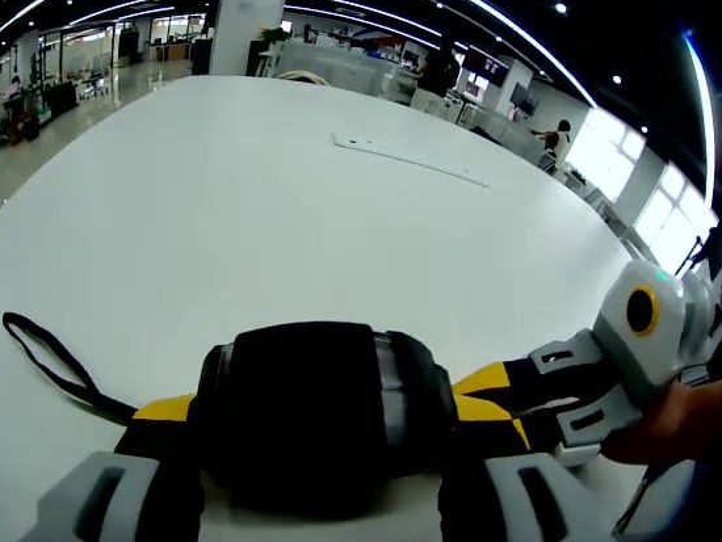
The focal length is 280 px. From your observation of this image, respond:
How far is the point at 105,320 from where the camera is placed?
0.363 ft

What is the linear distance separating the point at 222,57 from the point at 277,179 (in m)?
5.121

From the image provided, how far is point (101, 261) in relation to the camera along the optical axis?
133 millimetres

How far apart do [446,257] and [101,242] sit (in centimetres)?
30.3

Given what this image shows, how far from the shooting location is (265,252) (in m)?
0.190

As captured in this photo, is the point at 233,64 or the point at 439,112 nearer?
the point at 439,112

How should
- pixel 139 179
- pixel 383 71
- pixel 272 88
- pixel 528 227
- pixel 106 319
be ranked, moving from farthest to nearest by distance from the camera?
pixel 383 71
pixel 272 88
pixel 528 227
pixel 139 179
pixel 106 319

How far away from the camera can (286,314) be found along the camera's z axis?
0.530 ft

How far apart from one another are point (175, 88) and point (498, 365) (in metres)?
0.838

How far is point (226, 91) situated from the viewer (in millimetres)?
504

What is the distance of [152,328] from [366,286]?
0.144m

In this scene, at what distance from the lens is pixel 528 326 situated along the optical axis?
0.228 metres

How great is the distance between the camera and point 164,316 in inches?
5.12

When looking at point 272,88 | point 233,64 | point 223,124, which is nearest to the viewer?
point 223,124

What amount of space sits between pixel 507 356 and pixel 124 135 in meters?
0.538

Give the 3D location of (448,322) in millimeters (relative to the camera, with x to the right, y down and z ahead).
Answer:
(66, 38, 199)

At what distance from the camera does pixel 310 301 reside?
174 millimetres

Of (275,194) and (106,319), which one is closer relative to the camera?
(106,319)

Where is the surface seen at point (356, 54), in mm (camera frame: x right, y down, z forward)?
(6, -894, 891)

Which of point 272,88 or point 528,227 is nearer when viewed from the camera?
point 528,227

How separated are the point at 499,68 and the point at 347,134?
374.4 cm

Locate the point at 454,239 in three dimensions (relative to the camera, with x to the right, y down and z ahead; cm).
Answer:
(10.2, -3.4, 28.7)

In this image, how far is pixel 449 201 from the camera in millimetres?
356
